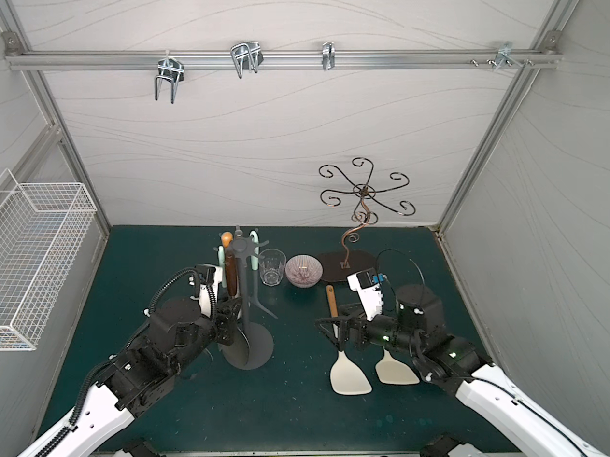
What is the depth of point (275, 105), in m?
0.932
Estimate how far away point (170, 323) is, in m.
0.493
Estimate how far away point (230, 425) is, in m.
0.821
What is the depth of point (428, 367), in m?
0.550
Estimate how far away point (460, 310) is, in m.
1.047
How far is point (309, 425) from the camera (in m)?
0.829
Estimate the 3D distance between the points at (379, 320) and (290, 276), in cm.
44.8
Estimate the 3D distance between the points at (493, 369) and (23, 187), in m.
0.960
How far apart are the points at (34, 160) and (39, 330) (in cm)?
44.3
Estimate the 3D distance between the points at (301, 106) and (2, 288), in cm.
80.2
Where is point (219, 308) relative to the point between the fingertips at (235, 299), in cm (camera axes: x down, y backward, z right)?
0.7, 8.6, -2.3
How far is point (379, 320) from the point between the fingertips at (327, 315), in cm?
12.2
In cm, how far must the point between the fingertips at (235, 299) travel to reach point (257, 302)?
12.7
